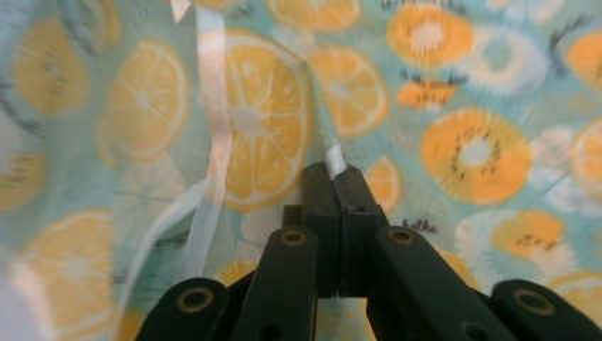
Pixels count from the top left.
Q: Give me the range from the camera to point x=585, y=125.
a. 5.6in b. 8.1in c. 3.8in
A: a
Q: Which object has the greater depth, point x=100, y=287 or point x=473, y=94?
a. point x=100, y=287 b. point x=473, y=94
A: b
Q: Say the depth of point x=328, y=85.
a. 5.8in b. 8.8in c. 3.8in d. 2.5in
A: a
